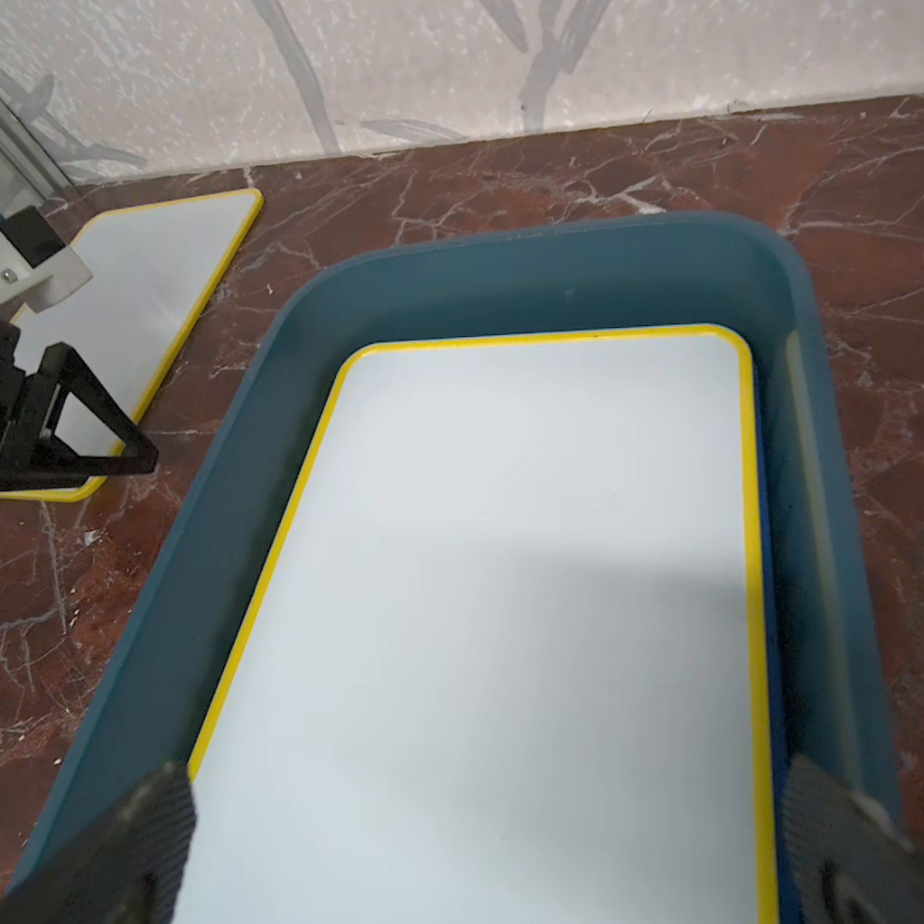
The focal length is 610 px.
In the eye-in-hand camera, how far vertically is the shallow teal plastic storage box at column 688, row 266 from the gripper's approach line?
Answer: Up: 1.3 inches.
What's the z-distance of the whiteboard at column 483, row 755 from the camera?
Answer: 8.7 inches.
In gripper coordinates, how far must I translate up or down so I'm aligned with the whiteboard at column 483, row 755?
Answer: Down: 4.1 inches.
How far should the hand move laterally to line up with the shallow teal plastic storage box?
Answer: Right: 3.6 inches.
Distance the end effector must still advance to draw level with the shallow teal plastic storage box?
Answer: 8.9 inches.
